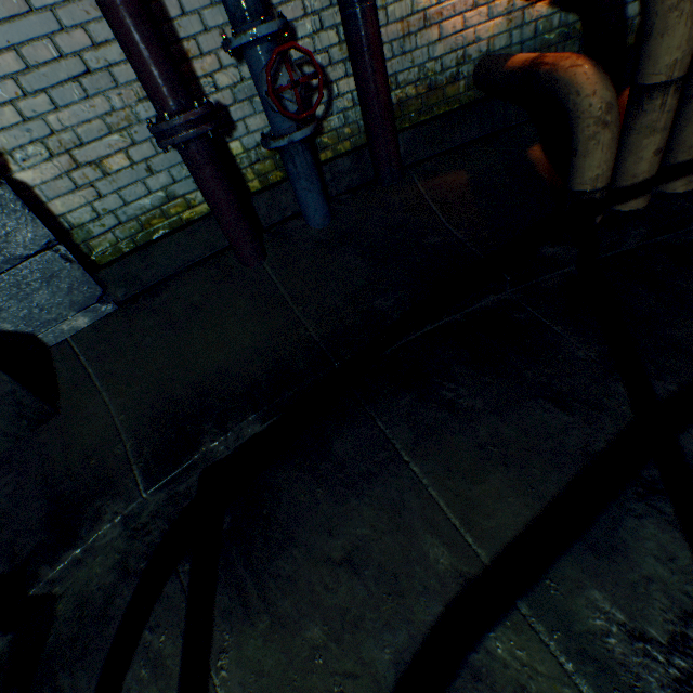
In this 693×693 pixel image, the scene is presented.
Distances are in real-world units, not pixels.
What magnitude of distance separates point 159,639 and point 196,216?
242 centimetres

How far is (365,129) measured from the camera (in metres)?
2.46

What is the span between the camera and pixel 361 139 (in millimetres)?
2691

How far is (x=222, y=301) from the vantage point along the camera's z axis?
7.86 feet

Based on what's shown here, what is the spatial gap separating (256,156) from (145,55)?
865mm

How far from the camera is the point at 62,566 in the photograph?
148cm

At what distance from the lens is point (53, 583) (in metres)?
1.48

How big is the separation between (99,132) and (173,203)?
521mm

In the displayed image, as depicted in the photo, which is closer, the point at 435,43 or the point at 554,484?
the point at 554,484

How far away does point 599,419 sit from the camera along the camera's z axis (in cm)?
139

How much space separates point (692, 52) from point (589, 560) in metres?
2.32

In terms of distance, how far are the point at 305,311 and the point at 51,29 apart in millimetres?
1943

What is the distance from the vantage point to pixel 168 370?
2.16 metres

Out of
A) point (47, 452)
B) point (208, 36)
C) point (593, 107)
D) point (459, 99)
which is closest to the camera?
point (593, 107)

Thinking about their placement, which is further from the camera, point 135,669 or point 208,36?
point 208,36

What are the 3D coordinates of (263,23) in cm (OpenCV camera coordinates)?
(-43, -169, 181)

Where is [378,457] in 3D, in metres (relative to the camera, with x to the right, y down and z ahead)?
(0.14, 0.49, 1.54)

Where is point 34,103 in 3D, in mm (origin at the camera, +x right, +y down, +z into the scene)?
(-1695, -1319, 1880)

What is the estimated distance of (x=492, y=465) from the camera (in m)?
1.38

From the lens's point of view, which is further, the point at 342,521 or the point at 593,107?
the point at 593,107

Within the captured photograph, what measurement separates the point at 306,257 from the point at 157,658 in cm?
221

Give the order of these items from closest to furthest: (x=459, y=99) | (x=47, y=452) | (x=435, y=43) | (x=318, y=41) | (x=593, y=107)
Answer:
1. (x=593, y=107)
2. (x=47, y=452)
3. (x=318, y=41)
4. (x=435, y=43)
5. (x=459, y=99)

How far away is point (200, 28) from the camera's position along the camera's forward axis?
6.68ft
